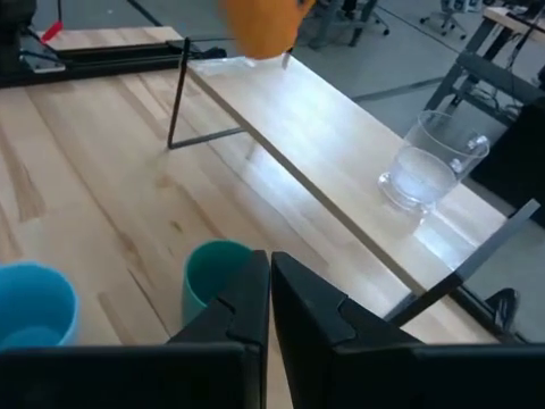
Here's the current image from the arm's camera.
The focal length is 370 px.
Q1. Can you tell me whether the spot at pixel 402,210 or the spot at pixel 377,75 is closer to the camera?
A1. spot at pixel 402,210

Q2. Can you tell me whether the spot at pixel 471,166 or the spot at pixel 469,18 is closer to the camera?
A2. spot at pixel 471,166

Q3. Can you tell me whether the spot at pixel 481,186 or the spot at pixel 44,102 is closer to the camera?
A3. spot at pixel 44,102

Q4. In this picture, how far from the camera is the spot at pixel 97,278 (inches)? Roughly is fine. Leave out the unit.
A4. 15

